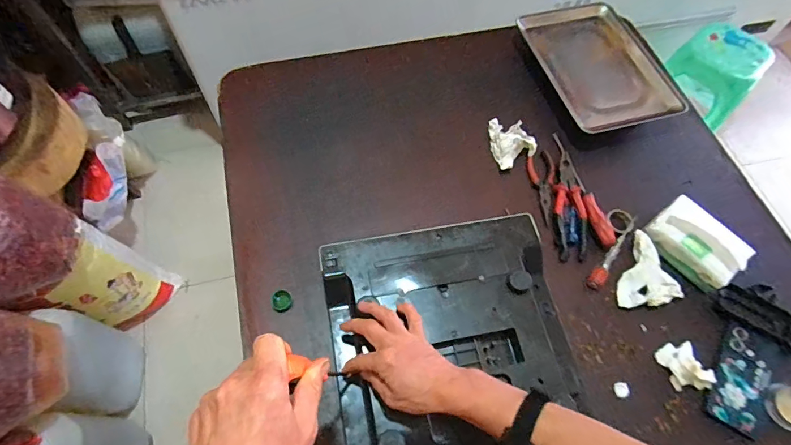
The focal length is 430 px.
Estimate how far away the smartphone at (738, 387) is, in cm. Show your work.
Edge pixels: (755, 333), (727, 426)
Actual span across the view ≈ 14.5 cm
Apparent span = √((755 − 727)² + (426 − 333)²) = 97 px
Depth = focal length × actual span ÷ apparent span = 430 × 14.5 ÷ 97 = 64.3 cm
